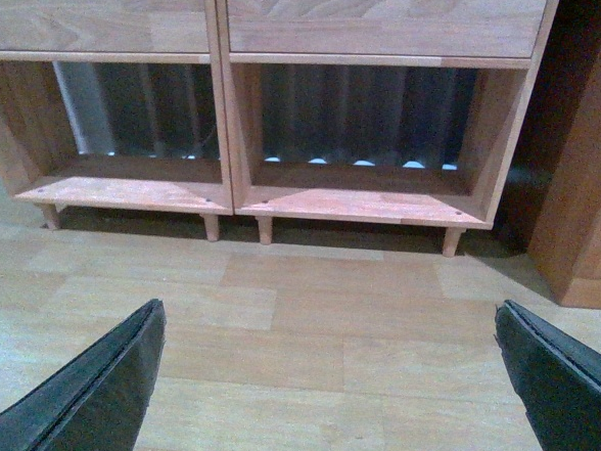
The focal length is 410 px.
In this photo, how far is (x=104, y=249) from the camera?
3.416ft

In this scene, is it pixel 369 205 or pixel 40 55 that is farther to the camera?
pixel 369 205

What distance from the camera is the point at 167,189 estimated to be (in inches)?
41.66

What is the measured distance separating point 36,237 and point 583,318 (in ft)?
4.377

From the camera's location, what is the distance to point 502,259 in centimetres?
101.2

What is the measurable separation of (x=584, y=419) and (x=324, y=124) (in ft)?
3.590

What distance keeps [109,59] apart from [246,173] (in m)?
0.380

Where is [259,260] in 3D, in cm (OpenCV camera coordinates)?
(-10.3, 8.6, 101.1)

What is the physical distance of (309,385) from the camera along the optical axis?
2.353 feet

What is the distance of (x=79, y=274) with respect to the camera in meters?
0.962

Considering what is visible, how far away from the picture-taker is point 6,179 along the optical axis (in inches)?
39.16

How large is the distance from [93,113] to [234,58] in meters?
0.596

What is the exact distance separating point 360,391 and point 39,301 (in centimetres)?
71.7

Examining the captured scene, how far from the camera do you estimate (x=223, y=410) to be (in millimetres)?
676

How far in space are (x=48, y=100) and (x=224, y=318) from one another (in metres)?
0.777

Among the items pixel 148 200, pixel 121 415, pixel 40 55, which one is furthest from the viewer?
pixel 148 200

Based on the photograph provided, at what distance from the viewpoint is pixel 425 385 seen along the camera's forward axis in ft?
2.367

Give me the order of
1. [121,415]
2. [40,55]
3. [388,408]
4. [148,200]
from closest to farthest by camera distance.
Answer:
[121,415]
[388,408]
[40,55]
[148,200]

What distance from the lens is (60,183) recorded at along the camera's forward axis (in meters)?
1.092

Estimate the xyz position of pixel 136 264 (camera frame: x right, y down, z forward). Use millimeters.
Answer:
(-403, 96, 993)

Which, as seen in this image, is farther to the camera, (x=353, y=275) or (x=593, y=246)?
(x=353, y=275)

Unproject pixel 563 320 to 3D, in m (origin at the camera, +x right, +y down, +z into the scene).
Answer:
(0.551, 0.199, 0.853)

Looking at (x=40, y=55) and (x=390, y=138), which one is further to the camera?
(x=390, y=138)
